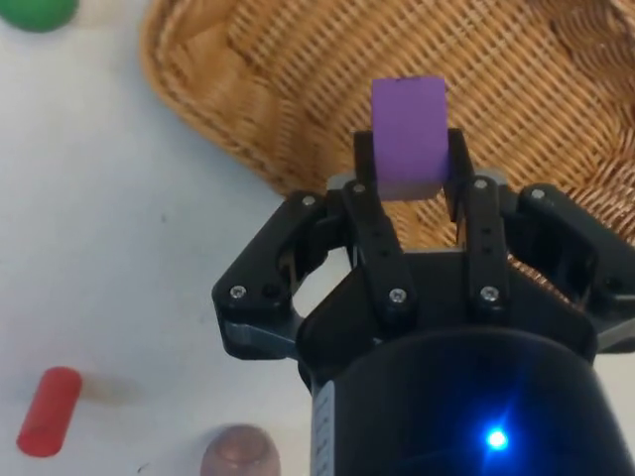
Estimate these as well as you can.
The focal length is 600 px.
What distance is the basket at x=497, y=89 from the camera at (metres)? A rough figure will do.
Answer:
0.36 metres.
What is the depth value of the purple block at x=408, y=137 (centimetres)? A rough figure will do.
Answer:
20 centimetres.
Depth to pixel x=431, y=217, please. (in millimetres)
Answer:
398 millimetres.
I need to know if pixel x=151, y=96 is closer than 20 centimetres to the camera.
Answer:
No.
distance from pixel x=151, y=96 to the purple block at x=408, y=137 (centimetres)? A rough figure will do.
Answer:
20 centimetres.
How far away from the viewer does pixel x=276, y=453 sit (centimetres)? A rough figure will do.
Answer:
50 centimetres.
